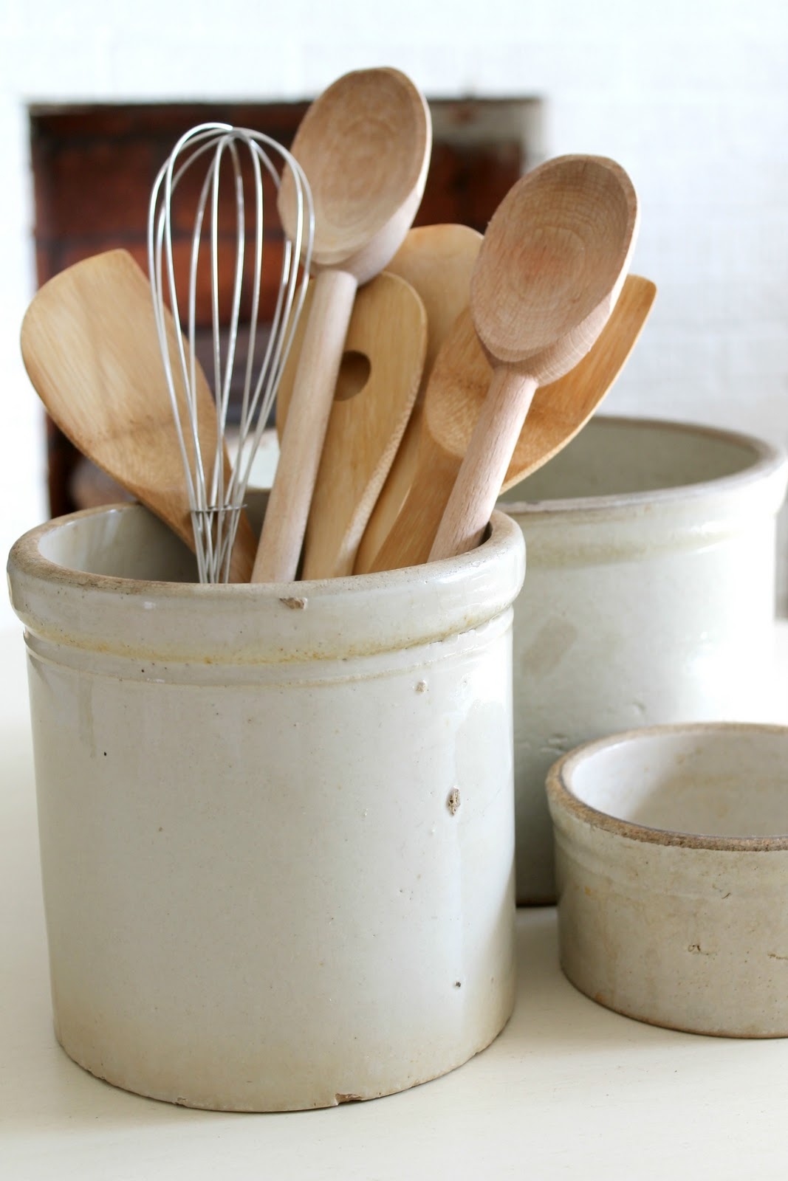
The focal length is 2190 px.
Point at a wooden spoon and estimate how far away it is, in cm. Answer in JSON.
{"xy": [348, 253], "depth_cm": 77.7}
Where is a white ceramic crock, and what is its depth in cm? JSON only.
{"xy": [268, 813], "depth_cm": 65.7}
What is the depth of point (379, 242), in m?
0.77
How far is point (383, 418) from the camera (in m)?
0.78
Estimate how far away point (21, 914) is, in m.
0.81
